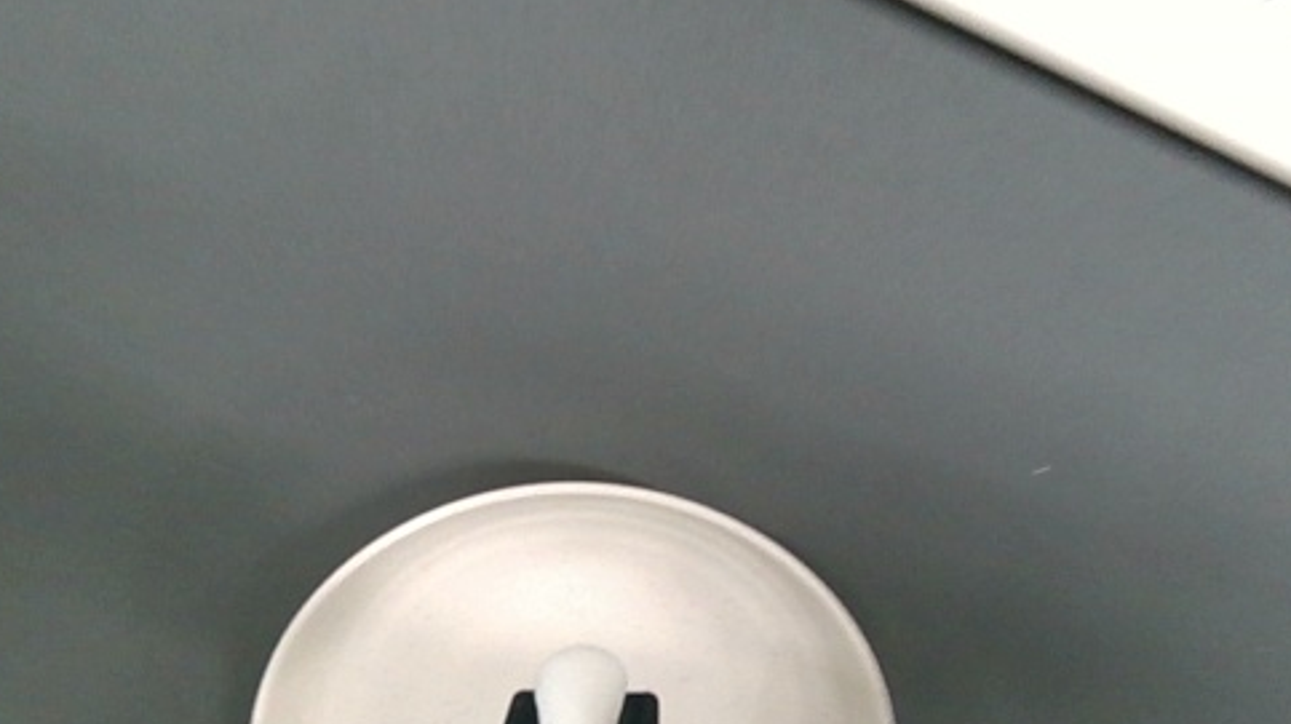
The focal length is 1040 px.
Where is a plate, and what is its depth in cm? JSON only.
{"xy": [391, 661], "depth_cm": 32.2}
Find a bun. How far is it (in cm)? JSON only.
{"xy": [576, 693], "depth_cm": 15.1}
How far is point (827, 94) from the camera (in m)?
0.289
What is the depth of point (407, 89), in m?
0.283
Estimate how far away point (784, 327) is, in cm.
30.7
